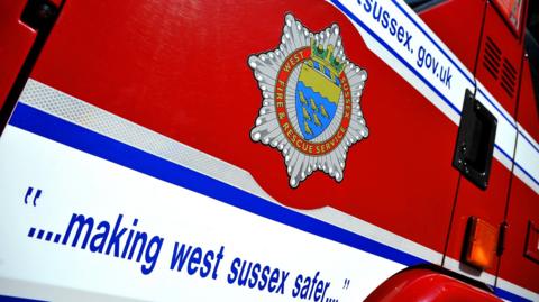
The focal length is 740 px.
> How far from the camera would you say the fire service badge @ (x=309, y=100) is? Roughly is fine.
5 ft.
> Can you tell how far the surface at (x=361, y=191) is from the camera? Roughly is fine.
5 ft.
> which is nearer, the surface at (x=484, y=119) or the surface at (x=264, y=229)
The surface at (x=264, y=229).
> For this image, determine the depth of the orange indicator light @ (x=481, y=244). Roughly is fine.
6 ft.
